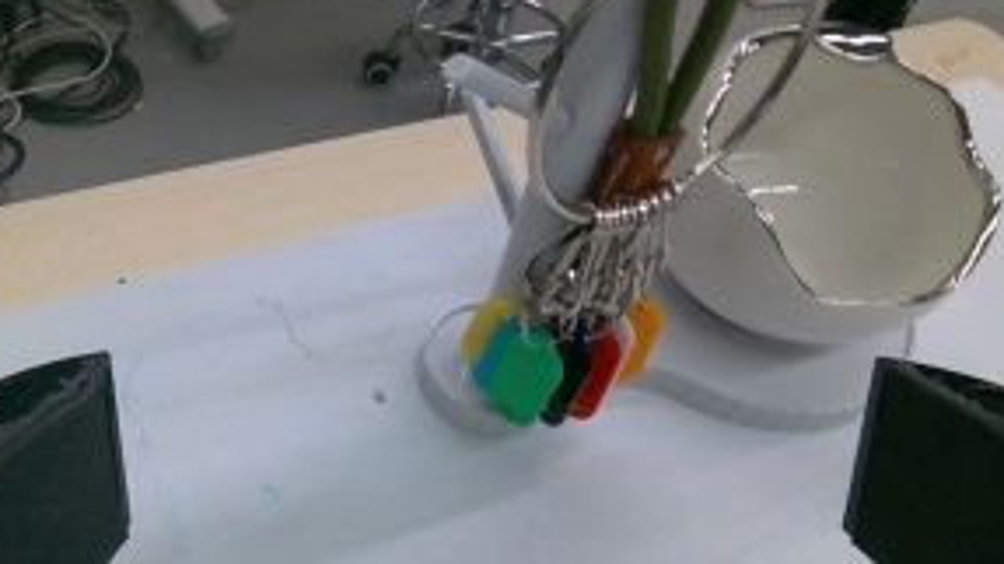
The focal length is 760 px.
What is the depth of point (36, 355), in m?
0.30
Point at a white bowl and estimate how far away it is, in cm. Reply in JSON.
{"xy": [834, 229], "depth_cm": 35.3}
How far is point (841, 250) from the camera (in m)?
0.35
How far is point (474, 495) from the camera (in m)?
0.29
